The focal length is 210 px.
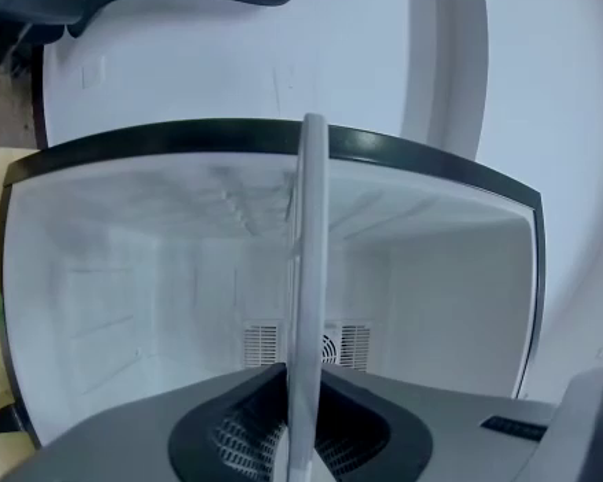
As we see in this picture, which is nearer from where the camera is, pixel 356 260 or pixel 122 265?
pixel 122 265

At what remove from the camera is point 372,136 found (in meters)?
0.10

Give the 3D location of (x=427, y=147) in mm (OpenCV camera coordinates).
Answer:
(74, -56, 109)

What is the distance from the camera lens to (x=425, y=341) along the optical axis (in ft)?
0.74

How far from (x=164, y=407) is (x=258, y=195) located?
0.13 metres

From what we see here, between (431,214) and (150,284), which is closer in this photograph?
(431,214)

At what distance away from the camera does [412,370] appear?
0.23 m

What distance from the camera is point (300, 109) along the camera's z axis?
496 millimetres

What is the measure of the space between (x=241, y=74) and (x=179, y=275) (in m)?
0.50

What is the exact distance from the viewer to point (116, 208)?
0.13 metres

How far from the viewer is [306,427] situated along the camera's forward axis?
6.7cm

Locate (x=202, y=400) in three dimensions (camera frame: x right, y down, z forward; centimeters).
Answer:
(-3.7, 6.0, 6.0)

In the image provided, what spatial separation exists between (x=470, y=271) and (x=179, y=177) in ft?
0.86

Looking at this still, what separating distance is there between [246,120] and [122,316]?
0.26m

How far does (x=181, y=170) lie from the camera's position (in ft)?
0.31

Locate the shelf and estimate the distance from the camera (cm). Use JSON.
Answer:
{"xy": [309, 327], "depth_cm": 7.3}

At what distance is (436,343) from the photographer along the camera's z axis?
20.7cm

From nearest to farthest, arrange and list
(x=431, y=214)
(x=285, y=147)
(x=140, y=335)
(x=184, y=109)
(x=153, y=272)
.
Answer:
1. (x=285, y=147)
2. (x=431, y=214)
3. (x=140, y=335)
4. (x=153, y=272)
5. (x=184, y=109)
